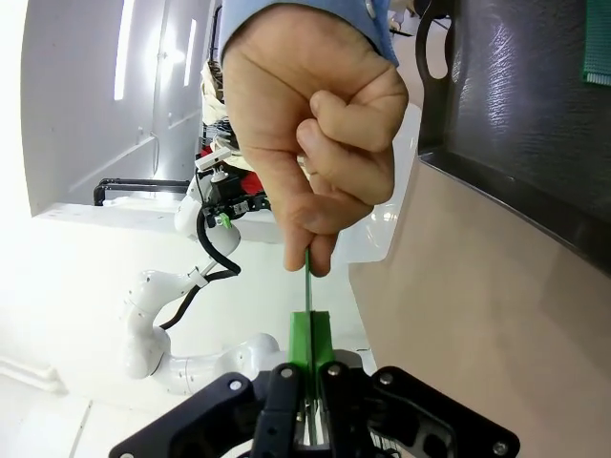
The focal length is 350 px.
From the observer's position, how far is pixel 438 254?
447 mm

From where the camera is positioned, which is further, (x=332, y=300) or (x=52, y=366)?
(x=52, y=366)

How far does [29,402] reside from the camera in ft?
7.314

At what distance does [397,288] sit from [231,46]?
49.6 cm

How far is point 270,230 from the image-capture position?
200.5 centimetres

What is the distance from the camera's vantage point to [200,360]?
846 mm

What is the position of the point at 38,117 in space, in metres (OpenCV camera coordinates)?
(-1.669, -0.741, 1.596)

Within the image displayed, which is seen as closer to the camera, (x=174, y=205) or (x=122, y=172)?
(x=174, y=205)

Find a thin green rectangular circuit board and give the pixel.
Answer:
(307, 287)

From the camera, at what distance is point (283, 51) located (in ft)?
0.485

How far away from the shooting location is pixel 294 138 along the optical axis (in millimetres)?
179

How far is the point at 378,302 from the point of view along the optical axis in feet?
2.153

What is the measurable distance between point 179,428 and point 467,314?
1.178 feet

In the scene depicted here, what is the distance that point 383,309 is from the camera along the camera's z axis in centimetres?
62.5

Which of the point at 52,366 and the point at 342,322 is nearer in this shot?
the point at 342,322

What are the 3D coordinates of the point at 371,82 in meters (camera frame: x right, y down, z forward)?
(0.031, -0.074, 0.153)

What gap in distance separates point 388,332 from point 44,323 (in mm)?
2693

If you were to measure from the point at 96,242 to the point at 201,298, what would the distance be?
0.729 metres
